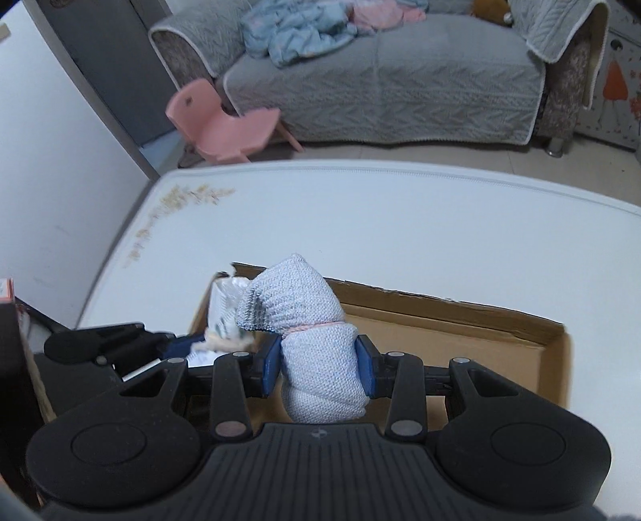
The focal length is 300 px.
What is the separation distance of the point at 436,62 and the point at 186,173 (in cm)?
78.7

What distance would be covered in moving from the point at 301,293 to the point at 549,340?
20.6 centimetres

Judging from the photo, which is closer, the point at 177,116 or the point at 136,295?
the point at 136,295

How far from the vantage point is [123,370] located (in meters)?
0.16

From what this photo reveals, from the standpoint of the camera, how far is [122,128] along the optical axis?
1.08 m

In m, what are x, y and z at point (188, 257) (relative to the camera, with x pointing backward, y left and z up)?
(-0.364, 0.169, 0.020)

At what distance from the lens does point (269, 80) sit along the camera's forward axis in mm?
894

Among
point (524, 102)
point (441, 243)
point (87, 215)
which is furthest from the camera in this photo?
point (87, 215)

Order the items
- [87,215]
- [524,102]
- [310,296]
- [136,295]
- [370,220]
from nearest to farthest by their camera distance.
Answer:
[310,296], [370,220], [136,295], [524,102], [87,215]

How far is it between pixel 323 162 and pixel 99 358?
1.134 feet

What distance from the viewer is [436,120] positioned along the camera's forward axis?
0.87 metres

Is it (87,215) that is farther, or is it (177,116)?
(87,215)

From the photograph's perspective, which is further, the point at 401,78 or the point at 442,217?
the point at 401,78

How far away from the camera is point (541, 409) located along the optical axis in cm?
5.3

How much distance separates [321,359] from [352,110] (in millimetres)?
1023

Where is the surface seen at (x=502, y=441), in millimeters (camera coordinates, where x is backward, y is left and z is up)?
(-46, -39, -35)

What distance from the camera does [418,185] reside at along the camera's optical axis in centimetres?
32.0

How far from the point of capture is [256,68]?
0.91m

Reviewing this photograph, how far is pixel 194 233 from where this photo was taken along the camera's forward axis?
0.39 meters

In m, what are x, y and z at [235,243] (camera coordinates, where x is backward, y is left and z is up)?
(-0.351, 0.099, 0.036)

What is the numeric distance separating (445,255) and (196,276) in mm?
281

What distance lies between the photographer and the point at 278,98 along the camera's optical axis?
0.95 m

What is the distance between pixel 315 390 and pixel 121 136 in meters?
1.52
